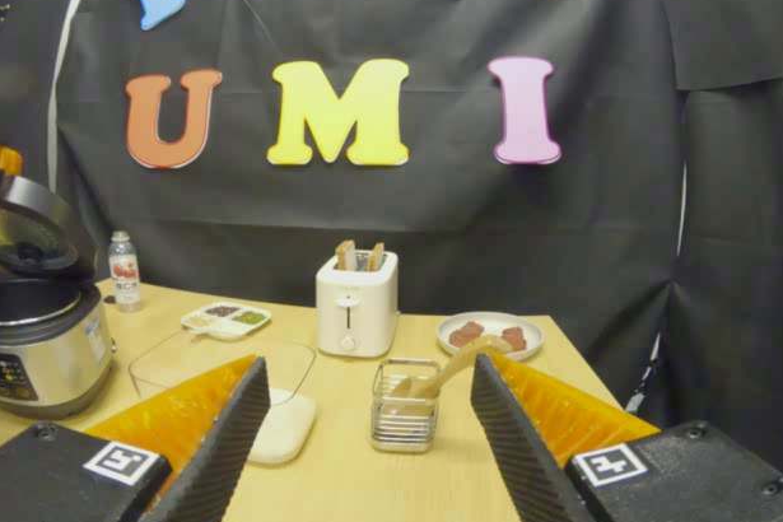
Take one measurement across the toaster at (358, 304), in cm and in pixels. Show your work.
Physical span ≈ 13.2 cm
Edge pixels: (316, 304), (396, 304)
Span in pixels = 396 - 316 = 80 px
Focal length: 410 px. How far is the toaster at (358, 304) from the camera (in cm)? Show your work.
Distance = focal length × physical span / span in pixels = 410 × 13.2 / 80 = 67.7 cm
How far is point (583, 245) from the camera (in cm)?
88.8
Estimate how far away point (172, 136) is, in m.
0.992
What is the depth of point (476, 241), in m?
0.923
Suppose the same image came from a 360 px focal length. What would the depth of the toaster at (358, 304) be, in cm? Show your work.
Distance = focal length × physical span / span in pixels = 360 × 13.2 / 80 = 59.4 cm
